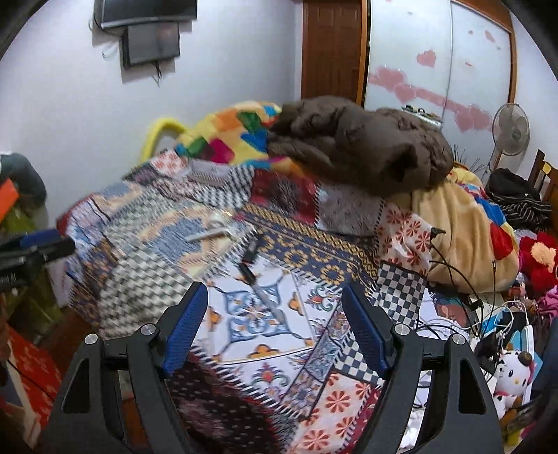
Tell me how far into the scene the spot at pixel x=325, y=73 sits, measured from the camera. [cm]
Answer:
210.2 centimetres
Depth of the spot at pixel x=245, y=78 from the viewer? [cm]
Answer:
165.4 centimetres
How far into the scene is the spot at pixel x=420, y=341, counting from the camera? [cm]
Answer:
6.0 centimetres
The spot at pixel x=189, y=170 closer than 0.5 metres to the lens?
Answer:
No
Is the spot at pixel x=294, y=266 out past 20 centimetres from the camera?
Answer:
Yes
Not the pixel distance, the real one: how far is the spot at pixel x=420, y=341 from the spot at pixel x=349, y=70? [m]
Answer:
2.829 metres
